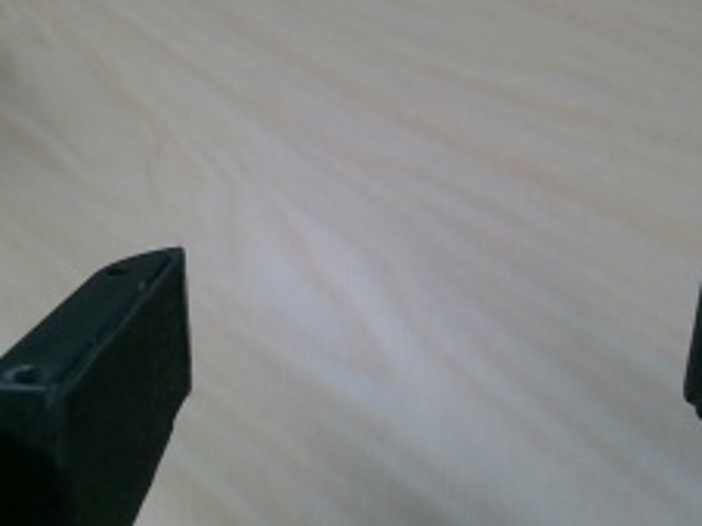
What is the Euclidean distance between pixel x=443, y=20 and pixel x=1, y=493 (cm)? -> 24.8
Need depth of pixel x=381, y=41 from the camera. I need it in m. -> 0.264
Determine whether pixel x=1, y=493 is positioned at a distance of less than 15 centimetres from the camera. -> yes
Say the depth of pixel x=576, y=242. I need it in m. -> 0.196
